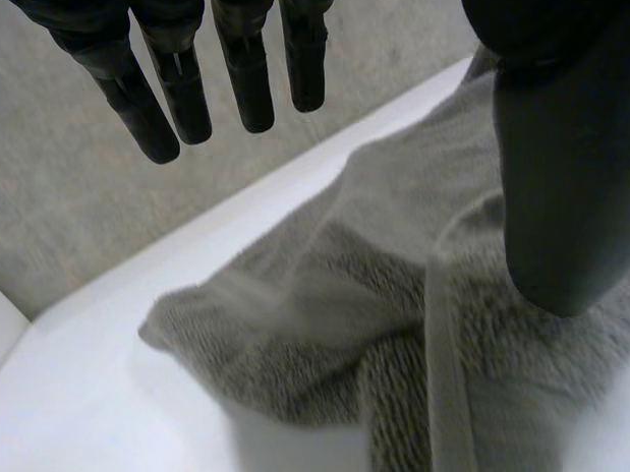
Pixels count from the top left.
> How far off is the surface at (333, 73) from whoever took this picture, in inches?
28.3 in
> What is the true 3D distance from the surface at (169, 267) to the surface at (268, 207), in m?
0.163 m
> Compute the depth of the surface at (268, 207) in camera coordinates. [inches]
23.2 in
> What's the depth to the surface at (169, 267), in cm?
55.3 cm
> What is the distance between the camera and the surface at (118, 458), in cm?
28.9 cm
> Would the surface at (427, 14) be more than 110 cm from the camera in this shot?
no
